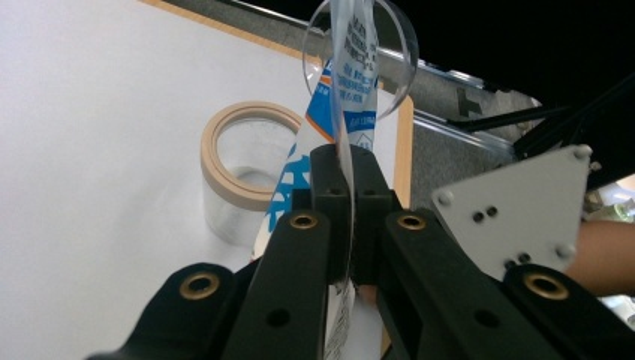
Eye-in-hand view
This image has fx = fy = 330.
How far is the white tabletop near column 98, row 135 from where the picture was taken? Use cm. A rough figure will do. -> 29 cm
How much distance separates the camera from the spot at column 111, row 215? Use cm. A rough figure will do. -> 26 cm
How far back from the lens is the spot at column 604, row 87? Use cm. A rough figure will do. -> 108 cm
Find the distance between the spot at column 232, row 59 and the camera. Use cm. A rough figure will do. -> 38 cm
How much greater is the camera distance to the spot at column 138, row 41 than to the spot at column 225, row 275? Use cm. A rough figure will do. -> 29 cm
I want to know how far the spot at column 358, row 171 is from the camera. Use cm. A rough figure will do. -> 10 cm
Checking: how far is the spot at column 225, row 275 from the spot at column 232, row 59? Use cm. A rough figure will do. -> 36 cm
